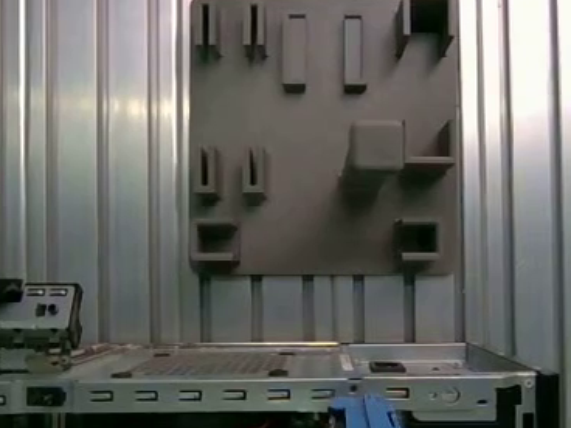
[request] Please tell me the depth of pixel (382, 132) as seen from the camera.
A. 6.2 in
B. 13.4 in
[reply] B
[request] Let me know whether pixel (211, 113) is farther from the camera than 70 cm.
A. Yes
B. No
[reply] B
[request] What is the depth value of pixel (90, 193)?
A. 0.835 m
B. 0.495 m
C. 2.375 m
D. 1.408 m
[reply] B
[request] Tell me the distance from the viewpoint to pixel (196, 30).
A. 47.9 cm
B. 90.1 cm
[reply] A
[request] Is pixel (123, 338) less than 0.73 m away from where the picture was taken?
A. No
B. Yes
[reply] B
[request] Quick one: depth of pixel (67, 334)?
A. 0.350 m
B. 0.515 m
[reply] A
